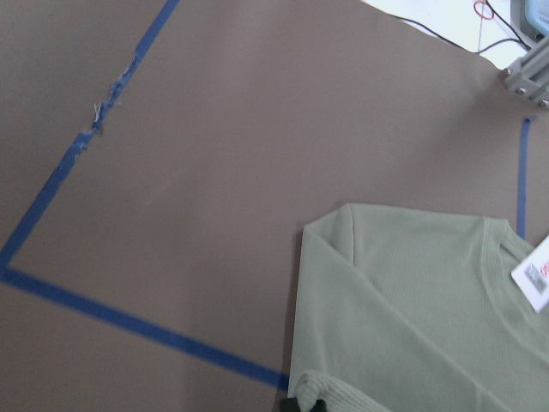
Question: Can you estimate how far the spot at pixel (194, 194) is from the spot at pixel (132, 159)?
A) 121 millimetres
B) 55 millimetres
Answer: B)

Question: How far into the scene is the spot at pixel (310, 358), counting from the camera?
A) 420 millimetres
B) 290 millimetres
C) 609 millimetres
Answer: B)

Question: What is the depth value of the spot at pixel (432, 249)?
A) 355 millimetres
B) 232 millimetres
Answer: A)

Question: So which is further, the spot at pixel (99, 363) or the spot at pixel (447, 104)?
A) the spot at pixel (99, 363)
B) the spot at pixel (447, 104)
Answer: B)

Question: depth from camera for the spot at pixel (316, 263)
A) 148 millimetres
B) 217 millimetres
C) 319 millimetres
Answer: C)

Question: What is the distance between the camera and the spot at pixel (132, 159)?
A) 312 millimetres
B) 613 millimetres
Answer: A)

